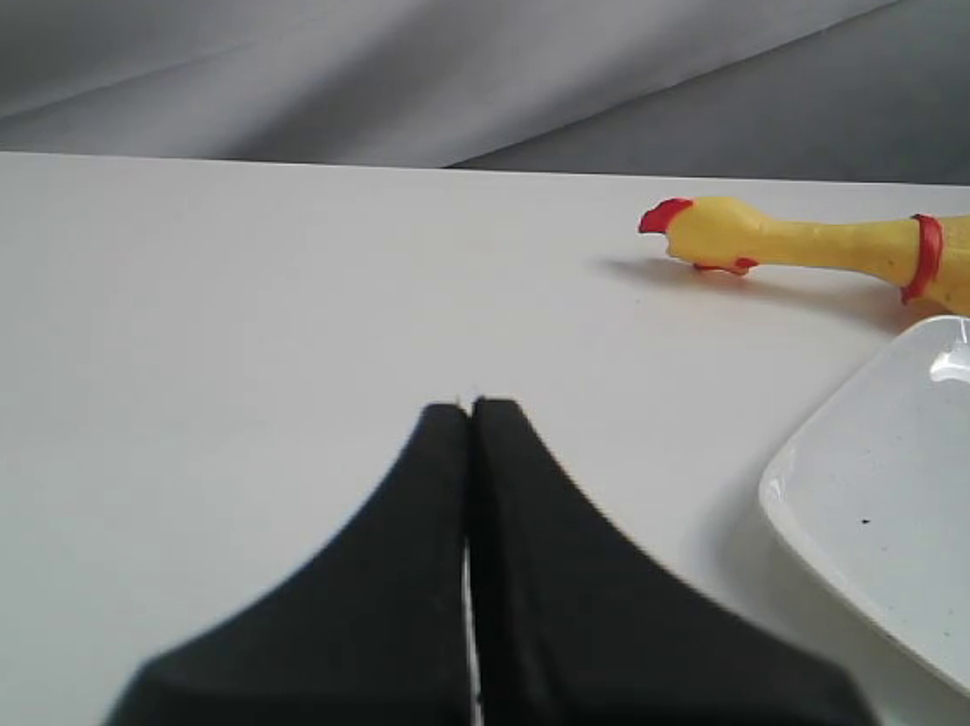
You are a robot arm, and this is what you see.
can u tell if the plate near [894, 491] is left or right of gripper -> It's right for the plate near [894, 491].
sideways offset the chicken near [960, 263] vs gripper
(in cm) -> 27 centimeters right to line up with the chicken near [960, 263].
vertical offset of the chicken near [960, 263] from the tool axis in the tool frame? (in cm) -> The TCP, moving up or down in the gripper's frame to center on the chicken near [960, 263], needs to go 9 centimeters down.
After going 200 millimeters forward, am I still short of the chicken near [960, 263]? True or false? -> True
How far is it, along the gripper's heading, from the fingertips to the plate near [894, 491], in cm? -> About 22 centimeters along the axis.
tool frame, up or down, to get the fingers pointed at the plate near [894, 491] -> In the tool frame, pointing straight at the plate near [894, 491] requires the gripper to move down.
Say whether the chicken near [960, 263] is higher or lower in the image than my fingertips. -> In the image, the chicken near [960, 263] appears higher than the fingertips.
